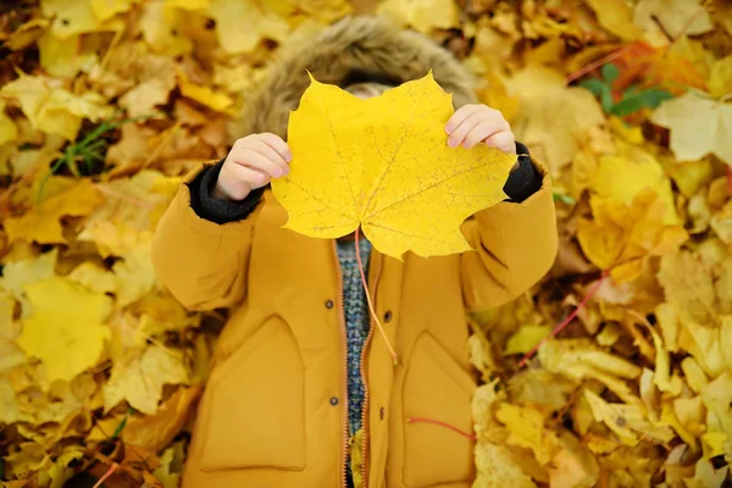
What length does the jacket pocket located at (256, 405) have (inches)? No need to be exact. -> Roughly 7 inches at its longest.
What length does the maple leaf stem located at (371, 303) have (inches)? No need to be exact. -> Roughly 6 inches at its longest.
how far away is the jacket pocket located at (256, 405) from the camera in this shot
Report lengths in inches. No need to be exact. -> The camera is 34 inches from the jacket pocket located at (256, 405).
